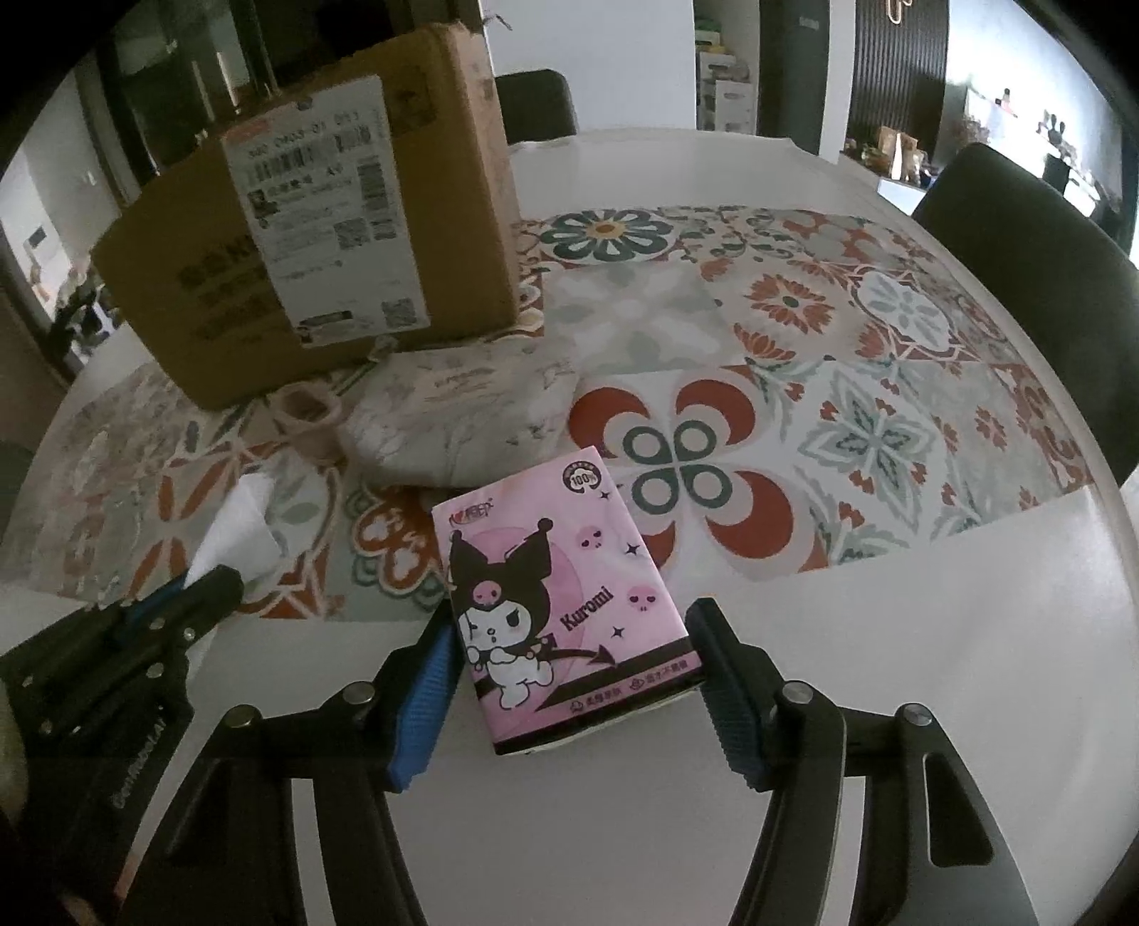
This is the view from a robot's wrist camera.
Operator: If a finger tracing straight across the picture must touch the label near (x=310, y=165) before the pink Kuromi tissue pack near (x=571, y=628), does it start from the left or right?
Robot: left
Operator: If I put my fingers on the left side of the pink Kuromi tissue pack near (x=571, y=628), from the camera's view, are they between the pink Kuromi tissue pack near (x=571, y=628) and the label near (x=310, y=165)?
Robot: yes
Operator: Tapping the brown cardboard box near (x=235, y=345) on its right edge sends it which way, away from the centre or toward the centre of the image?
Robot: away from the centre
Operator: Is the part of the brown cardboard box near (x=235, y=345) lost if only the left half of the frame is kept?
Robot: no
